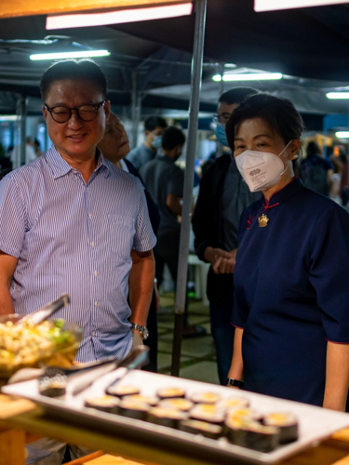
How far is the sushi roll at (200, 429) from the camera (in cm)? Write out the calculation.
Edges: (179, 422), (222, 433)
Real size ≈ 6.8 cm
Apparent size = √((222 - 179)² + (433 - 422)²) = 44 px
Focal length ≈ 670 px
Distance from the camera = focal length · real size / apparent size = 670 · 6.8 / 44 = 103.5 cm
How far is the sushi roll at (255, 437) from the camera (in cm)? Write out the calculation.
Edges: (225, 425), (279, 438)
Real size ≈ 8.3 cm
Apparent size = √((279 - 225)² + (438 - 425)²) = 56 px
Distance from the camera = focal length · real size / apparent size = 670 · 8.3 / 56 = 99.3 cm
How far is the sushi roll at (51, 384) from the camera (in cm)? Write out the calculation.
Edges: (53, 367), (53, 397)
Real size ≈ 5.4 cm
Apparent size = 397 - 367 = 30 px
Distance from the camera = focal length · real size / apparent size = 670 · 5.4 / 30 = 120.6 cm
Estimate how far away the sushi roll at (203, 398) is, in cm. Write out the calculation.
Edges: (189, 397), (220, 398)
Real size ≈ 5.6 cm
Apparent size = √((220 - 189)² + (398 - 397)²) = 31 px
Distance from the camera = focal length · real size / apparent size = 670 · 5.6 / 31 = 121.0 cm
